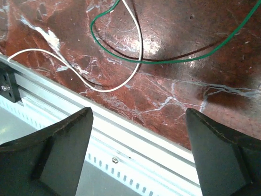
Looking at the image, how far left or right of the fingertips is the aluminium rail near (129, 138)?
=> left 7 mm
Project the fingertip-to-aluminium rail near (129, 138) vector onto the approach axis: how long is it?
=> 17 mm
